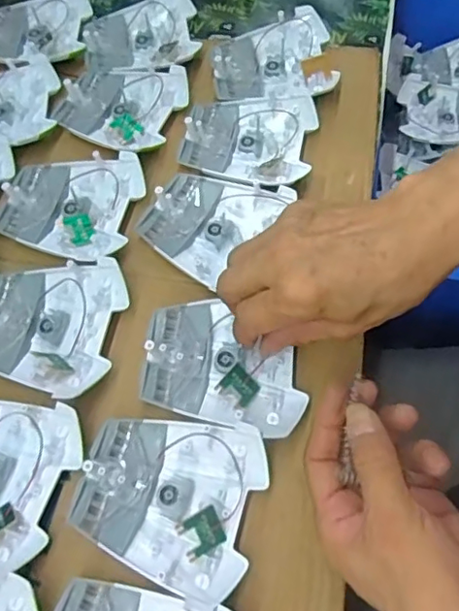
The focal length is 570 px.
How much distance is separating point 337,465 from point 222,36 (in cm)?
41.5

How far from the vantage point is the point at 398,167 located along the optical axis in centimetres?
64.2

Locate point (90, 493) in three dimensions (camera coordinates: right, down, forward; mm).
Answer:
(-87, 116, 361)

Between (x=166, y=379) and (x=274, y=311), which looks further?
(x=166, y=379)

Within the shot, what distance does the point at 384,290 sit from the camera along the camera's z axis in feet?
0.997

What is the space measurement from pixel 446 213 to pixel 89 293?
9.73 inches

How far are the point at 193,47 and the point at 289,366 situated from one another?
12.78 inches

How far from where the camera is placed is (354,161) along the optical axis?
18.34 inches

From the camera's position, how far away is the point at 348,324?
0.320 meters

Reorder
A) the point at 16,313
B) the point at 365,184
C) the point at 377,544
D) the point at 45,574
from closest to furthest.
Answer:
the point at 377,544 → the point at 45,574 → the point at 16,313 → the point at 365,184

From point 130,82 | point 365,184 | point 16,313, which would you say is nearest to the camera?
point 16,313

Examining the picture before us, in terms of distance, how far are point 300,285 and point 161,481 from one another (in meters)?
0.156

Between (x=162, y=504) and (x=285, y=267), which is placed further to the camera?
(x=162, y=504)

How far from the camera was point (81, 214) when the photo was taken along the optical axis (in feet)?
1.446

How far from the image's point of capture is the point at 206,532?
1.108ft

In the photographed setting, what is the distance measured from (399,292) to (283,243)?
6.7 cm

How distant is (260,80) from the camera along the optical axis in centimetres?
49.8

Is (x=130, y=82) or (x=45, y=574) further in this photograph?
(x=130, y=82)

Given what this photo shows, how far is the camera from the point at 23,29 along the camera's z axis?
0.537 metres

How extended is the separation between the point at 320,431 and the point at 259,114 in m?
0.278

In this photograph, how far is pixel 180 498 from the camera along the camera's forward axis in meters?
0.357

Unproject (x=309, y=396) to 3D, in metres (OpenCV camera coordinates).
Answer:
(0.052, 0.059, 0.377)

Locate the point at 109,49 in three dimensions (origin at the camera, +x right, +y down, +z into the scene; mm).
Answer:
(-115, -244, 521)
